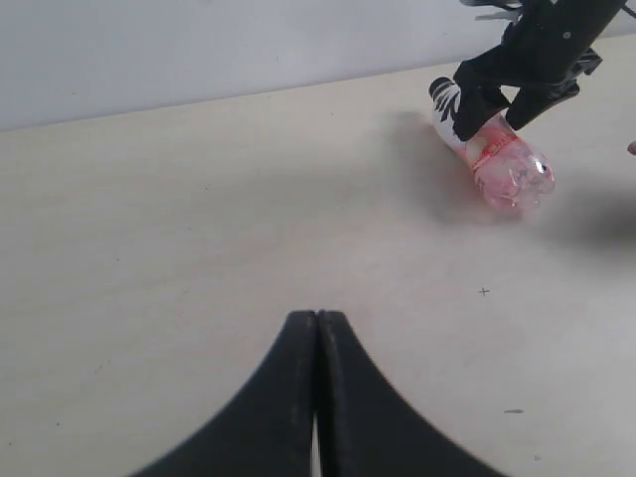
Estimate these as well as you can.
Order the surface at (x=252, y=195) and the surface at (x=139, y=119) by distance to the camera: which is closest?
Between the surface at (x=252, y=195) and the surface at (x=139, y=119), the lens is nearest to the surface at (x=252, y=195).
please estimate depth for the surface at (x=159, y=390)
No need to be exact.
The surface at (x=159, y=390) lies at roughly 36 centimetres from the camera.
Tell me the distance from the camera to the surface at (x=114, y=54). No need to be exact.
Along the camera's viewing axis, the surface at (x=114, y=54) is 57 centimetres out.
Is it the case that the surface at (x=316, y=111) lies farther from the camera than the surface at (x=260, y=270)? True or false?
True
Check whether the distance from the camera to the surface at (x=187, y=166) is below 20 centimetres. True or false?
False
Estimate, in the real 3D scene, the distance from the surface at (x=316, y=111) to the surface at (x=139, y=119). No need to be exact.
Straight-line distance, the surface at (x=316, y=111) to the surface at (x=139, y=119): 22 centimetres.
